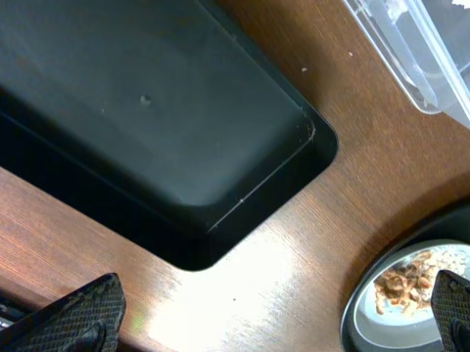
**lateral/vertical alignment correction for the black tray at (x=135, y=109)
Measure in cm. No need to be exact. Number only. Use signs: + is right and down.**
[-12, -1]

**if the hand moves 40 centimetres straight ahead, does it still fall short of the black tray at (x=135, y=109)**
no

